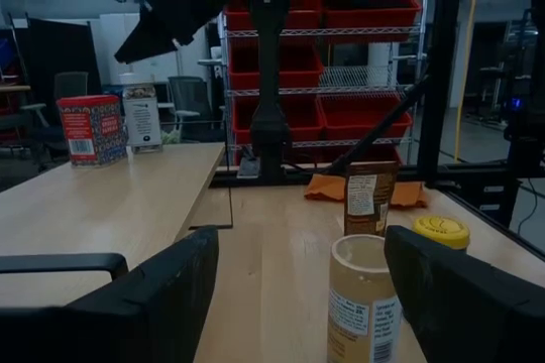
Moving at the same steady speed straight from the camera, which could the gripper reach last, the yellow lid at [445, 230] or the brown pouch at [370, 177]?
the brown pouch
Which edge of the photo, right or left, is the yellow lid at [445, 230] farther from?
left
The brown pouch at [370, 177] lands on which side, left or right, if the image is flipped top-to-bottom?
right
If this were one lens of a stereo pair, which would show the larger disparity between left and right images: the yellow lid at [445, 230] or the brown pouch at [370, 177]?
the yellow lid
